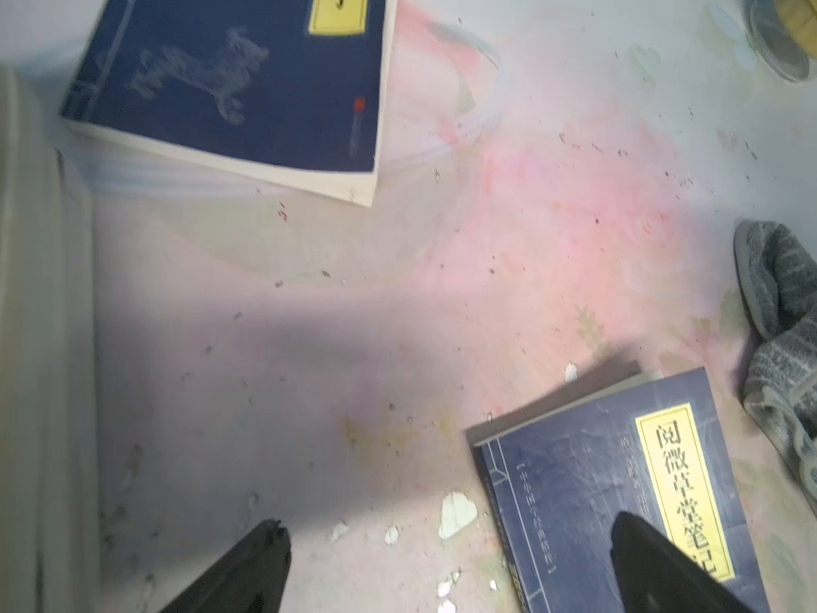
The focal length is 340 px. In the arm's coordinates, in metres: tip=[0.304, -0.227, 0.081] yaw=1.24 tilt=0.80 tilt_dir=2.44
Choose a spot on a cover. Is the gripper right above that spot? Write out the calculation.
Cover: pixel (580, 488)
Spot straight below the gripper: (397, 484)
Error right in the picture ≈ 0.090 m
Error up in the picture ≈ -0.005 m
Picture right, in the arm's axes = (cos(yaw), sin(yaw)) = (cos(1.24), sin(1.24)) = (0.325, 0.946)
Picture up, in the arm's axes = (-sin(yaw), cos(yaw)) = (-0.946, 0.325)
Move = error right · picture right + error up · picture up = 0.090 · (0.325, 0.946) + (-0.005) · (-0.946, 0.325) = (0.034, 0.084) m
Target = tip + move = (0.304, -0.227) + (0.034, 0.084) = (0.338, -0.143) m
Length of the move = √(0.034² + 0.084²) = 0.091 m
Lined up (within 0.02 m)? 0.091 ≥ 0.02, so no
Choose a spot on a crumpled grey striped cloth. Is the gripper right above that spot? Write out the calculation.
Crumpled grey striped cloth: pixel (814, 381)
Spot straight below the gripper: (397, 484)
Error right in the picture ≈ 0.268 m
Error up in the picture ≈ 0.049 m
Picture right, in the arm's axes = (cos(yaw), sin(yaw)) = (cos(1.24), sin(1.24)) = (0.325, 0.946)
Picture up, in the arm's axes = (-sin(yaw), cos(yaw)) = (-0.946, 0.325)
Move = error right · picture right + error up · picture up = 0.268 · (0.325, 0.946) + 0.049 · (-0.946, 0.325) = (0.041, 0.269) m
Target = tip + move = (0.304, -0.227) + (0.041, 0.269) = (0.345, 0.042) m
Length of the move = √(0.041² + 0.269²) = 0.272 m
Lined up (within 0.02 m)? 0.272 ≥ 0.02, so no
